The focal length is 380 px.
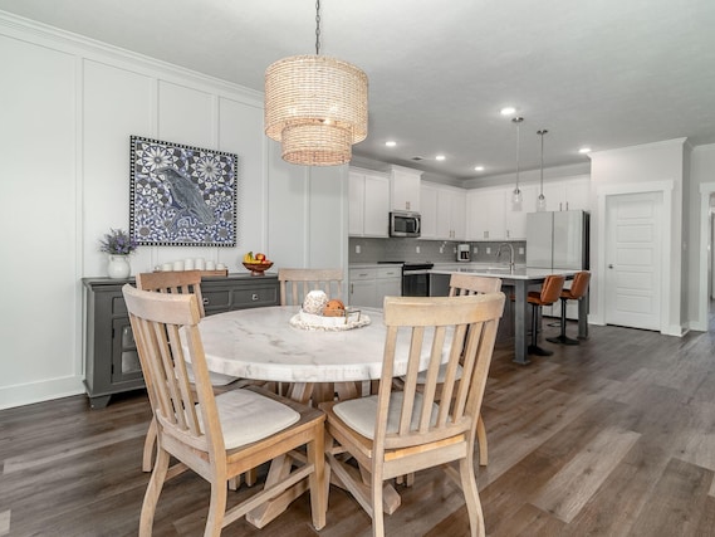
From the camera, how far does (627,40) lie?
270cm

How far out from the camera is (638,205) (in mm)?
5454

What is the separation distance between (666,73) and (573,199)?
327 centimetres

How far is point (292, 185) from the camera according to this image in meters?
3.98

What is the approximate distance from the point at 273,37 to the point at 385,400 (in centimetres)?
266

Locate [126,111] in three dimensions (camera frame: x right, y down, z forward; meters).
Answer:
(-1.81, -1.23, 3.00)

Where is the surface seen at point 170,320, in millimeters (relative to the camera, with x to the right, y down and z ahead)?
(-526, 145, 1075)

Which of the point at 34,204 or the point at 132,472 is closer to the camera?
the point at 132,472

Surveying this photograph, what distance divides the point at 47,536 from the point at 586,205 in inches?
278

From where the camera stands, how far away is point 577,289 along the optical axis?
4462 millimetres

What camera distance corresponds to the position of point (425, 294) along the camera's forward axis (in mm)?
6471

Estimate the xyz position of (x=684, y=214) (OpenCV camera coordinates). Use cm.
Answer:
(438, -72, 516)

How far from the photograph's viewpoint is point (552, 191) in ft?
21.3

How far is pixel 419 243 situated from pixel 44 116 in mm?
5702

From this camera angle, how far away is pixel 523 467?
197 centimetres

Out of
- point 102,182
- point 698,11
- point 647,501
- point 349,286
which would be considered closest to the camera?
point 647,501

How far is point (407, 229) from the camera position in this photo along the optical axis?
633 cm

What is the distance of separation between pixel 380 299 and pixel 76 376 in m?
3.79

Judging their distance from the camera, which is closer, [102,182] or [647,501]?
[647,501]

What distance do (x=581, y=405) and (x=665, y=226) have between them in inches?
147

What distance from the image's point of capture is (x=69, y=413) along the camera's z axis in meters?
2.52

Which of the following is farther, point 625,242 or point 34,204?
point 625,242

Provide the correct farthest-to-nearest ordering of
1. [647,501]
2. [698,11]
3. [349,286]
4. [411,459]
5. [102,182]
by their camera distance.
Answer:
1. [349,286]
2. [102,182]
3. [698,11]
4. [647,501]
5. [411,459]
